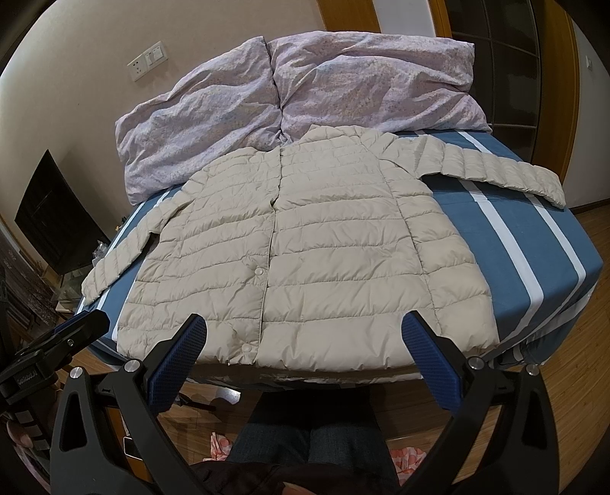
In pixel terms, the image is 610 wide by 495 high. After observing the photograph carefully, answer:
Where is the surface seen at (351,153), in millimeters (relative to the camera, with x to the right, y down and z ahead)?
(99, -200, 464)

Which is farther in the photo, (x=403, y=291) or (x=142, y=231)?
(x=142, y=231)

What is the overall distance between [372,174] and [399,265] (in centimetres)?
19.8

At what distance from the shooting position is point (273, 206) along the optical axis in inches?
14.92

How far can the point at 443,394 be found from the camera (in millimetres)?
61

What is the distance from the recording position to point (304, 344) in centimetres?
21.3

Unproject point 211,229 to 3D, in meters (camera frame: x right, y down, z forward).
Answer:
(-0.162, -0.030, 0.383)

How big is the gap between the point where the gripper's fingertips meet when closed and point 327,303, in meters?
0.115

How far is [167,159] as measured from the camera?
0.621m

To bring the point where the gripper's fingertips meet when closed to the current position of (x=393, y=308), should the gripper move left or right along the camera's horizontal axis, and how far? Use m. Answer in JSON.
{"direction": "right", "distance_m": 0.087}

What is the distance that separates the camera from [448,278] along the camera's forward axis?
21.4 centimetres

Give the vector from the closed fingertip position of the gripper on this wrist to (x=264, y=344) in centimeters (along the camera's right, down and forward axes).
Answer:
(-4.2, 6.3, 9.3)

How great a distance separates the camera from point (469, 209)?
298 millimetres

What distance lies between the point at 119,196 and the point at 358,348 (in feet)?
4.068

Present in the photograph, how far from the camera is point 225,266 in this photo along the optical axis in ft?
1.007

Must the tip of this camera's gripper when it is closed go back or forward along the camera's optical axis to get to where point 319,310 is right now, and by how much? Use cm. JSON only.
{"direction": "forward", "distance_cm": 10.8}

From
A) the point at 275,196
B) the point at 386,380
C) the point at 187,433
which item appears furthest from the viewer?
the point at 187,433

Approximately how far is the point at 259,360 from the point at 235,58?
70.7 centimetres

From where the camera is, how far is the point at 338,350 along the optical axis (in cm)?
19.9

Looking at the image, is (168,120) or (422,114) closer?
(422,114)

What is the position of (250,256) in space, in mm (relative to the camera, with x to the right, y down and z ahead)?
(-71, 11, 306)

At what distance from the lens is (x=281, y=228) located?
33.7 cm

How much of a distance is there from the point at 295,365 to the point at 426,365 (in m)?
0.150

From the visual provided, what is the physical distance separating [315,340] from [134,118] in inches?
34.63

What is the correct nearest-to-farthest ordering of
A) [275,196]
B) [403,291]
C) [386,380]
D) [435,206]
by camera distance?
1. [386,380]
2. [403,291]
3. [435,206]
4. [275,196]

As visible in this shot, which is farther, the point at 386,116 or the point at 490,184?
the point at 386,116

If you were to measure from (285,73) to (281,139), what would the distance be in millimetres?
192
